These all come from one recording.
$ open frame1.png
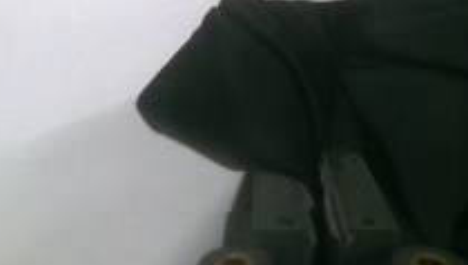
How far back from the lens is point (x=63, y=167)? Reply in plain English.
Measured from the camera, point (x=63, y=167) is 20.5 centimeters away.

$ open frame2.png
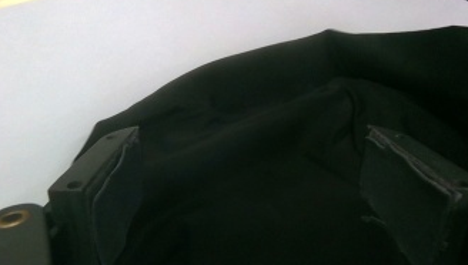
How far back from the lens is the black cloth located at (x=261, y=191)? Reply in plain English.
The camera depth at the black cloth located at (x=261, y=191) is 16.2 centimeters.

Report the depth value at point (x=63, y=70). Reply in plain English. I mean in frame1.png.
Seen from the camera, point (x=63, y=70) lies at a depth of 24.0 centimeters.

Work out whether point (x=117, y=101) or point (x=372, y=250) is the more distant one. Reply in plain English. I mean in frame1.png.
As for point (x=117, y=101) and point (x=372, y=250), the farther away is point (x=117, y=101).

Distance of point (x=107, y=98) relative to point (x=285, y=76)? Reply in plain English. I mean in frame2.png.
A string stretched from point (x=285, y=76) to point (x=107, y=98) would measure 12.4 centimeters.

